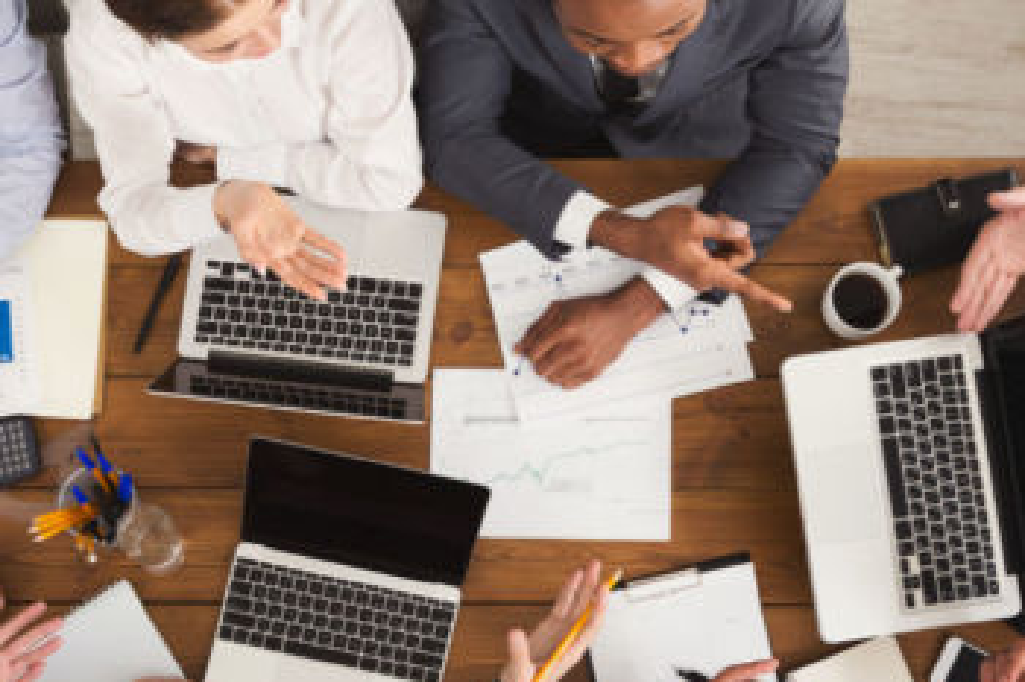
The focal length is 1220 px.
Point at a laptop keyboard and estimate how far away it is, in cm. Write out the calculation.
Pixel: (935, 484)
Edge pixels: (915, 361), (953, 601)
Span in pixels = √((953 - 915)² + (601 - 361)²) = 243 px
Actual span ≈ 27.2 cm
Depth = focal length × actual span / span in pixels = 1220 × 27.2 / 243 = 136.6 cm
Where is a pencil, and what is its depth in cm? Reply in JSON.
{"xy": [560, 648], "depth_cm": 131.6}
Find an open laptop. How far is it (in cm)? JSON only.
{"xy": [988, 469], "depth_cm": 136.7}
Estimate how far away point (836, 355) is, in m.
1.390
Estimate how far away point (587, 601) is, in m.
1.368
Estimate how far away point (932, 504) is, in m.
1.367
